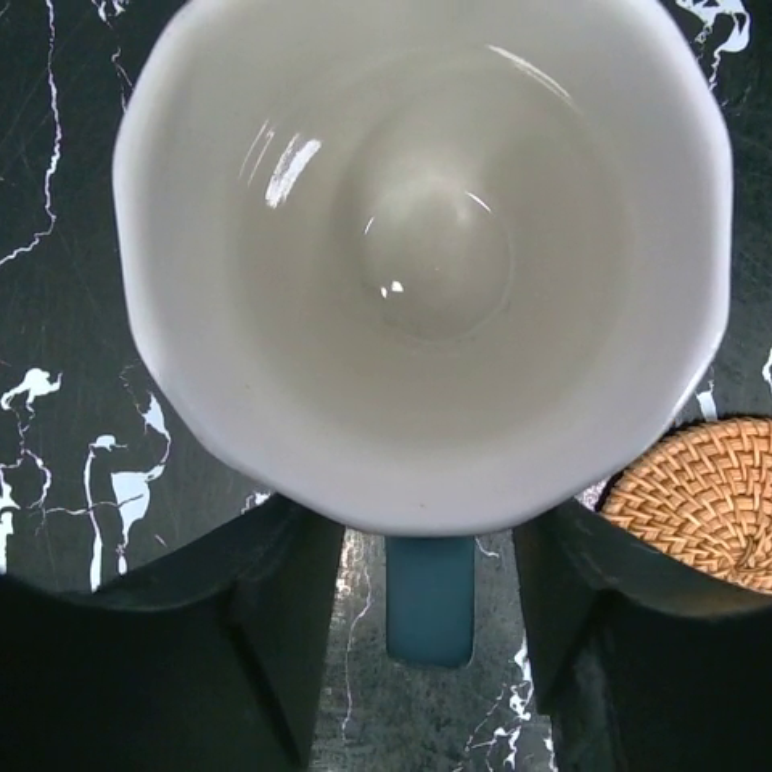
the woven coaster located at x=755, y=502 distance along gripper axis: 2.2cm
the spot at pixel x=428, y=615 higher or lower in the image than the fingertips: lower
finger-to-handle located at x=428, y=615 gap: 5.1cm
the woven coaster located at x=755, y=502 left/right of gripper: right
